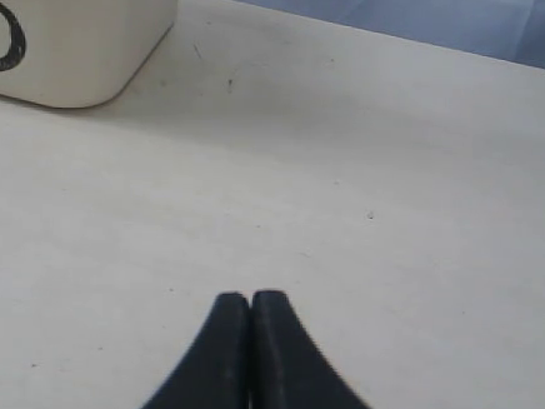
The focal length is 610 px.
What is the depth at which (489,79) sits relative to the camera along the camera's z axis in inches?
24.48

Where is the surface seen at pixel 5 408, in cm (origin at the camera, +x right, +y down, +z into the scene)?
(-11.6, 8.8, 27.0)

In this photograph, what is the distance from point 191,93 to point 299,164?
0.385 feet

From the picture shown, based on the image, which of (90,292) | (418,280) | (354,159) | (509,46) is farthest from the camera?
(509,46)

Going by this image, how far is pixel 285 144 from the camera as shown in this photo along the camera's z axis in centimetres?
46.7

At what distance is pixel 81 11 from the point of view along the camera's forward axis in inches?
15.44

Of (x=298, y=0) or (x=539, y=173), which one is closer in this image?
(x=539, y=173)

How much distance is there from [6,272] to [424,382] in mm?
224

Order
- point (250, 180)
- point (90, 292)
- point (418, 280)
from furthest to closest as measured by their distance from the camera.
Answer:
1. point (250, 180)
2. point (418, 280)
3. point (90, 292)

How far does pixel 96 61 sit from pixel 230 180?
0.13 meters

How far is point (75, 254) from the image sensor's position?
34.3 cm

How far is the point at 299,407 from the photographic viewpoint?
78 mm

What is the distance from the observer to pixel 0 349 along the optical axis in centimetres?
29.1

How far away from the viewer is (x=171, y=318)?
32.2 cm

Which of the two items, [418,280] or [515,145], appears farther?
[515,145]

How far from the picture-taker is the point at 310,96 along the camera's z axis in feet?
1.74

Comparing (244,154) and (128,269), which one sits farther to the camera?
(244,154)

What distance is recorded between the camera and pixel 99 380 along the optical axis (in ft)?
0.94

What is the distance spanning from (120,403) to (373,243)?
7.38 inches

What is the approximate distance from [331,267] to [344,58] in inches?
11.65

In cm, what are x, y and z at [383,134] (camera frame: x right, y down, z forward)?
(9.0, -5.7, 50.4)

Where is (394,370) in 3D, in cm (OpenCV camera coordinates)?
(6.2, 8.5, 32.4)

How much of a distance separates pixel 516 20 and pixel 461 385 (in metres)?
0.57
